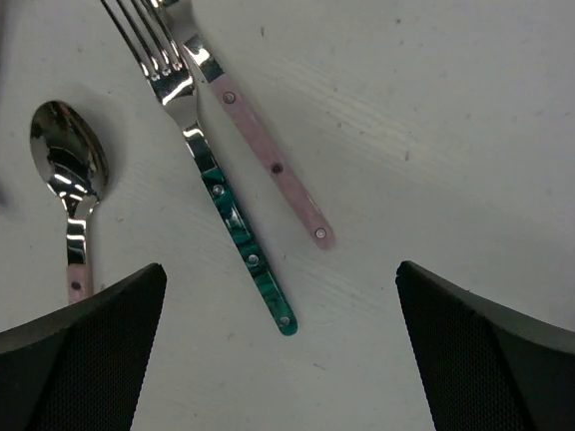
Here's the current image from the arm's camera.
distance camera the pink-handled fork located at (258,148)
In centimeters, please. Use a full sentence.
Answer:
The camera sees the pink-handled fork located at (258,148) at a depth of 22.2 centimeters.
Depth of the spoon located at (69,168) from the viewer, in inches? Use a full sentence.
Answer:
From where the picture was taken, the spoon located at (69,168) is about 8.2 inches away.
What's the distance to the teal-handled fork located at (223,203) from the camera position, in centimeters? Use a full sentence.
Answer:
The camera sees the teal-handled fork located at (223,203) at a depth of 22.6 centimeters.
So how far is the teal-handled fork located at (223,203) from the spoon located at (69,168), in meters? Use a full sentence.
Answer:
The teal-handled fork located at (223,203) and the spoon located at (69,168) sit about 0.084 meters from each other.
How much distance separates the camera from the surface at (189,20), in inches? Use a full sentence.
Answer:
Along the camera's viewing axis, the surface at (189,20) is 8.2 inches out.
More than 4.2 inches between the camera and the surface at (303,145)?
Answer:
yes
